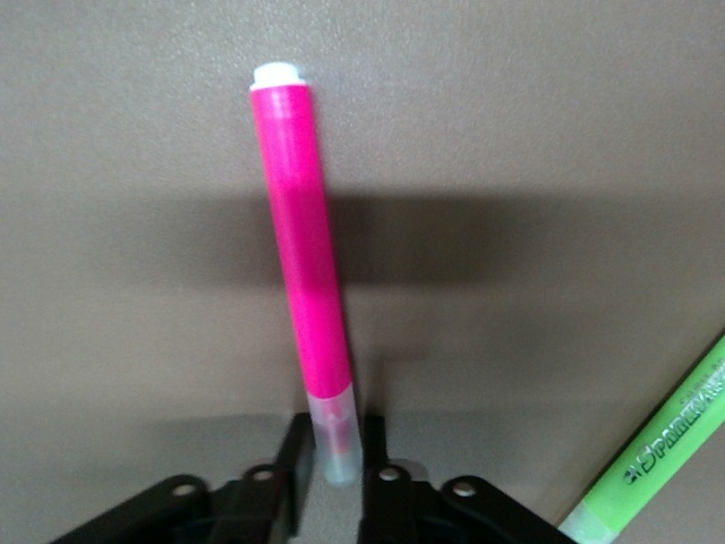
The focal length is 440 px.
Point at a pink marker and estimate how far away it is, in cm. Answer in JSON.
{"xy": [303, 238], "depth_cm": 12.5}
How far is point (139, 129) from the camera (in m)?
0.12
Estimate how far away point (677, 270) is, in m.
0.14
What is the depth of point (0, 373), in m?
0.15
